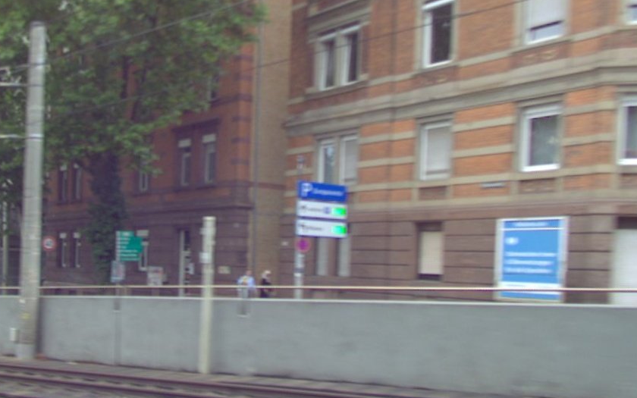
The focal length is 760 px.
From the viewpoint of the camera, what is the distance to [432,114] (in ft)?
80.4

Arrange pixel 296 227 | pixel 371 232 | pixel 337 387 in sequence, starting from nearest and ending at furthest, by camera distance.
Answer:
pixel 337 387, pixel 371 232, pixel 296 227

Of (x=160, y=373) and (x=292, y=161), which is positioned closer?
(x=160, y=373)

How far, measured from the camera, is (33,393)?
11.4 m

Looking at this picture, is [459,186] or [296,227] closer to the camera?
[459,186]

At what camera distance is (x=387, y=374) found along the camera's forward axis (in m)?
12.3

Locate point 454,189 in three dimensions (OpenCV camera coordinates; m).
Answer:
(3.85, -0.21, 23.71)

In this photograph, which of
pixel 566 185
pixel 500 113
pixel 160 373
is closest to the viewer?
pixel 160 373

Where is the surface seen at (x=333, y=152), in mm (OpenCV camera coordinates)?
(425, -1527, 27155)

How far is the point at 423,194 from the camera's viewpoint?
971 inches

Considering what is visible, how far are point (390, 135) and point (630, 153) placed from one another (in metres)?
6.98

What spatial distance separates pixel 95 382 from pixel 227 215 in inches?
703

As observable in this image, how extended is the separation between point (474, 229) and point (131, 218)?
1327 centimetres

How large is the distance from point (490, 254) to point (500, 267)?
19.2 inches

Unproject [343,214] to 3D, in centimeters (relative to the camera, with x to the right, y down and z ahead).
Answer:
(68, 46, 2391)

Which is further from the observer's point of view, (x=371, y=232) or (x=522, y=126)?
(x=371, y=232)

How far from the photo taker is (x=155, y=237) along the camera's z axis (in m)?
34.7

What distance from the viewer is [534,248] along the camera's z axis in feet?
71.4

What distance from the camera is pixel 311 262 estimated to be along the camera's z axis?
89.7 ft

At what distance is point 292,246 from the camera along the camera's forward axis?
28.0 m

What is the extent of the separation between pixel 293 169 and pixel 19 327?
13.7 meters

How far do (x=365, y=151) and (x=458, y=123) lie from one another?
341cm

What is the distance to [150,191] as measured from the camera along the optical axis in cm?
3530
